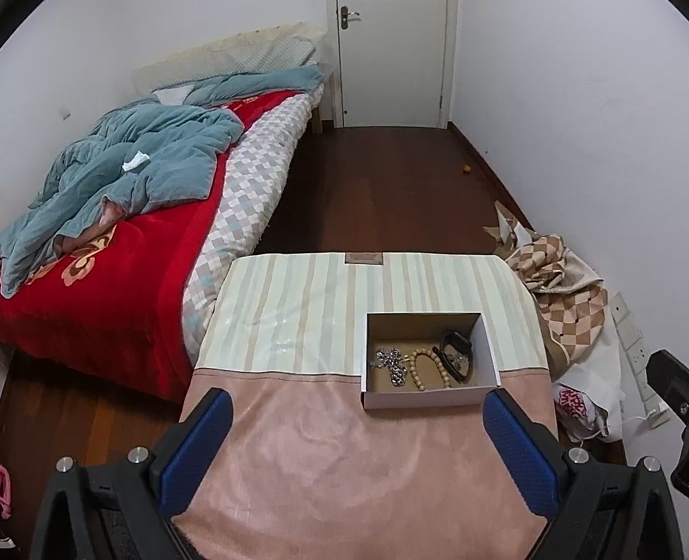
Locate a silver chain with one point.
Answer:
(393,364)

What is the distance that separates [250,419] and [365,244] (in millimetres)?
1005

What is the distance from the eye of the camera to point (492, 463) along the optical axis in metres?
0.33

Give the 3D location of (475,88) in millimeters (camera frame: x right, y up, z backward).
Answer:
(843, 1281, -1591)

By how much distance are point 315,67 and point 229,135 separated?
3.984ft

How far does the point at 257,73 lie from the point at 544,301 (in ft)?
7.22

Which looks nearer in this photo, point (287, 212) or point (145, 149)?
point (145, 149)

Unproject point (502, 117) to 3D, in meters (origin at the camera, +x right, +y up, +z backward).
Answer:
(0.855, 0.917, -1.345)

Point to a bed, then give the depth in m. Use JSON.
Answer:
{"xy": [120, 262], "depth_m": 0.553}

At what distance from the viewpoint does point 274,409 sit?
0.40 m

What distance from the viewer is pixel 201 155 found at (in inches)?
29.90

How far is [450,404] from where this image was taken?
38.5 centimetres

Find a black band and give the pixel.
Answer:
(456,354)

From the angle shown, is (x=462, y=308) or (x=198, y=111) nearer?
(x=462, y=308)

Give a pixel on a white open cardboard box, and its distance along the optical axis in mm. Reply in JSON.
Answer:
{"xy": [490, 356], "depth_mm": 370}

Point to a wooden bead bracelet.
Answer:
(428, 367)

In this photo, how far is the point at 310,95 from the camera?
59.57 inches

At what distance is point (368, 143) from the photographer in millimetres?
2035

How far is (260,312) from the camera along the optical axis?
523 mm

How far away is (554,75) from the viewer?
803 millimetres

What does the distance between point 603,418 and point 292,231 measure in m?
1.40

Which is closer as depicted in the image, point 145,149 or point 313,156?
point 145,149

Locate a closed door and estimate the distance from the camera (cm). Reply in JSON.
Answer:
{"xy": [393, 43], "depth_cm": 172.0}
